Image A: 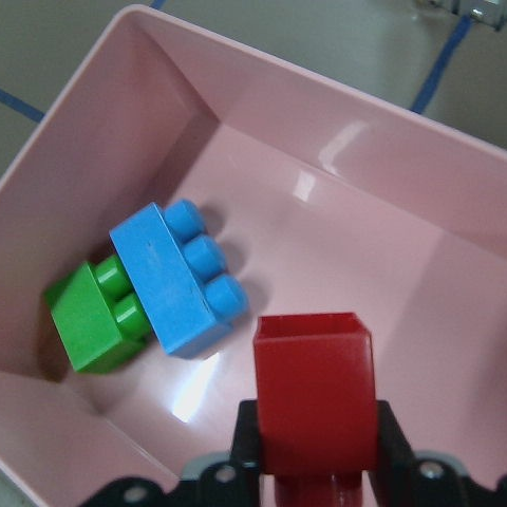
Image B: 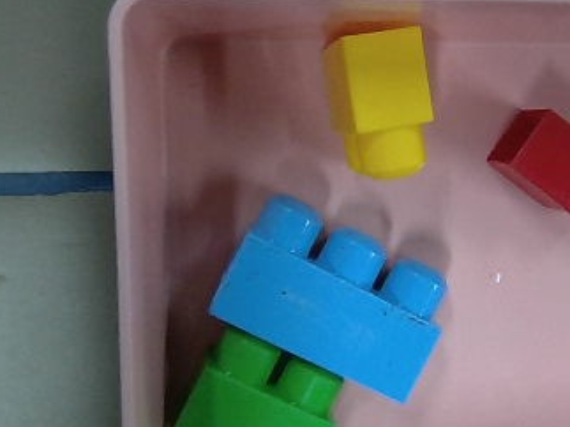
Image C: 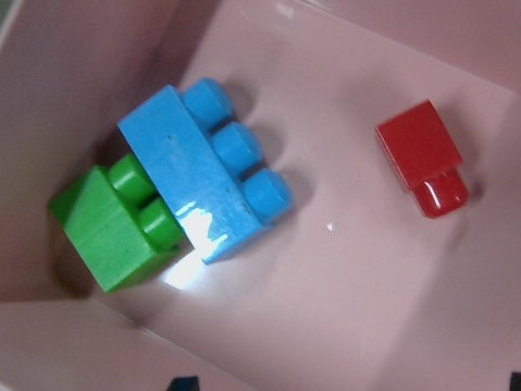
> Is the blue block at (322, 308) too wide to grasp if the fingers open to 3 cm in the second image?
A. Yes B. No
A
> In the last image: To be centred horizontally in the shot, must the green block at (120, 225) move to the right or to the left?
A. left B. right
B
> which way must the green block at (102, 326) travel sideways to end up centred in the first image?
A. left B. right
B
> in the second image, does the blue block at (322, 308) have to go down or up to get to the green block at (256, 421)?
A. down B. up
A
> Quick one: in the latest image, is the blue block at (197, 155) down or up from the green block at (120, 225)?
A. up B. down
A
